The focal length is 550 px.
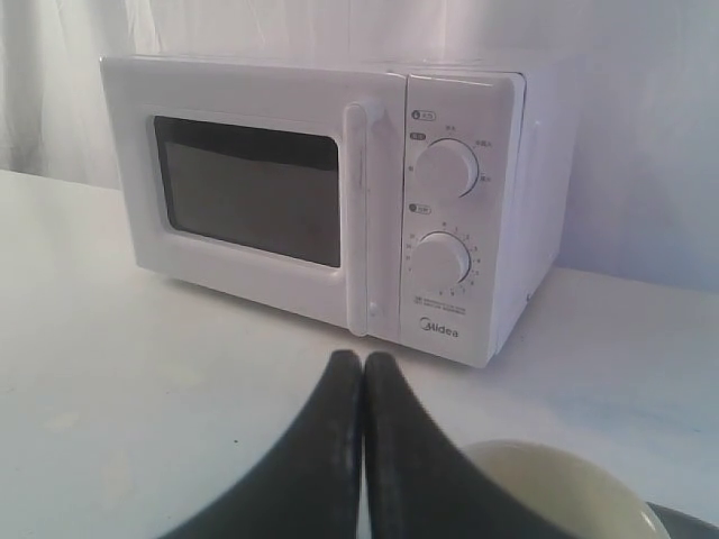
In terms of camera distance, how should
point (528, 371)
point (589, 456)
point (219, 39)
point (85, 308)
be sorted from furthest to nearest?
point (219, 39), point (85, 308), point (528, 371), point (589, 456)

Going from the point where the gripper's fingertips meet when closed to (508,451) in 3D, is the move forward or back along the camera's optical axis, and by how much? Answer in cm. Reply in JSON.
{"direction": "forward", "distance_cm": 19.8}

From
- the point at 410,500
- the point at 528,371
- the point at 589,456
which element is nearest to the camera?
the point at 410,500

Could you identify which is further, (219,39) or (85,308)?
(219,39)

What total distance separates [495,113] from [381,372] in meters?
0.32

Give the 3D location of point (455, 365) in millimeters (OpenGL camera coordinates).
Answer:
(87, -107, -496)

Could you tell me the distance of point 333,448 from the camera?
7.9cm

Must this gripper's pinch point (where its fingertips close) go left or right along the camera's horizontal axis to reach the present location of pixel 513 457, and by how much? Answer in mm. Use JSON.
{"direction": "right", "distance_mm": 89}

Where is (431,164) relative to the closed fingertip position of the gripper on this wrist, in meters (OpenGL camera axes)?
(0.055, 0.092, -0.287)

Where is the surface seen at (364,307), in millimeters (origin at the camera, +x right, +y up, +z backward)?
(6, -54, -484)

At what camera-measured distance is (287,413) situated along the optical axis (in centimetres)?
43.7

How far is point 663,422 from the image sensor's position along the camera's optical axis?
42.4 centimetres

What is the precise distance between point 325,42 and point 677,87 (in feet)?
1.51

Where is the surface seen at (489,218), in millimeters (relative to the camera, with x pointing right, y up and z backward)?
(98, 21, -412)

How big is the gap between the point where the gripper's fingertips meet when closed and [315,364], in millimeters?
389

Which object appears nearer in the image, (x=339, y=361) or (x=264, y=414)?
(x=339, y=361)

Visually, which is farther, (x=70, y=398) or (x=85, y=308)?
(x=85, y=308)

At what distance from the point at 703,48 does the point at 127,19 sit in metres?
0.89

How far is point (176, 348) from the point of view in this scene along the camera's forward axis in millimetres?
527

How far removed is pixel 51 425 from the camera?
1.407 ft

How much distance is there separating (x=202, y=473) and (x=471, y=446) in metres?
0.18

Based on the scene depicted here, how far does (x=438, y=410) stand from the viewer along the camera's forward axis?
1.440ft

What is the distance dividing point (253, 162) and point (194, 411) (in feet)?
0.73

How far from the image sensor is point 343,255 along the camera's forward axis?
481 mm

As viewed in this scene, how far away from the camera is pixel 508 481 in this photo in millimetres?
318

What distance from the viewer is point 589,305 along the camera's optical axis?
60.0 centimetres

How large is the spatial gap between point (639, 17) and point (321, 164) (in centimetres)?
40.6
